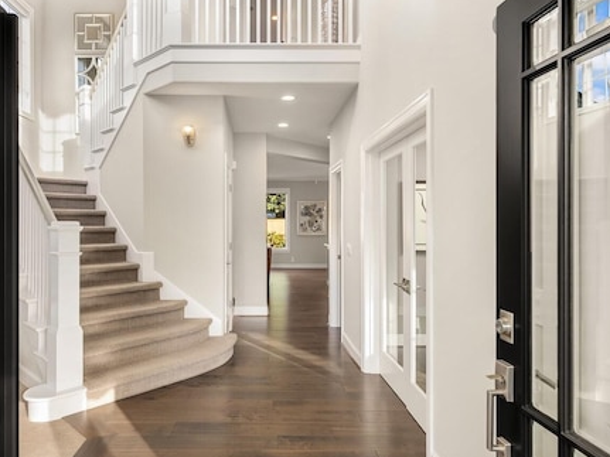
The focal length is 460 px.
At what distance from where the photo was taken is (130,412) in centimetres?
309

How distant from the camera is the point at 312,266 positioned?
13831mm

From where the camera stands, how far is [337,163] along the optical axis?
558 cm

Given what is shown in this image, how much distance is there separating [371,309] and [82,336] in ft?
7.64

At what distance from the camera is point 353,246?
4.64m

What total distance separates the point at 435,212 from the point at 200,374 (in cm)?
251

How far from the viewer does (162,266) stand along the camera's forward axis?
4757mm

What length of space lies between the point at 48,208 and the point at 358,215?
263 centimetres

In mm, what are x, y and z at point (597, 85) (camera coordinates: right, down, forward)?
(621, -306, 1034)

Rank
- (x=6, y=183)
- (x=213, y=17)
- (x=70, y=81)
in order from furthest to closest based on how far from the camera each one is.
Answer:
(x=70, y=81)
(x=213, y=17)
(x=6, y=183)

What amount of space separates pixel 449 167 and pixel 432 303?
71 centimetres

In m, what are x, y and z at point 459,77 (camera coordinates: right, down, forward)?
(0.67, -0.67, 2.07)

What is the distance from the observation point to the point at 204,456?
8.38ft

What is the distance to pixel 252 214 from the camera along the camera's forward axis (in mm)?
6298

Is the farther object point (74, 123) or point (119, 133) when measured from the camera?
point (74, 123)

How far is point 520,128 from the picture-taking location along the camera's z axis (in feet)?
4.00

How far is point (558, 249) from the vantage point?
112cm

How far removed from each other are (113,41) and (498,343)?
211 inches

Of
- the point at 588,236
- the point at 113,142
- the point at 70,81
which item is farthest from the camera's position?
the point at 70,81

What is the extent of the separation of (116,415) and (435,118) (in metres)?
2.71

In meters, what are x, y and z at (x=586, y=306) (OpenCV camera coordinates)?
(0.62, 0.17, 1.09)

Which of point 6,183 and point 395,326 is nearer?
point 6,183

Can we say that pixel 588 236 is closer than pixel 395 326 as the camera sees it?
Yes
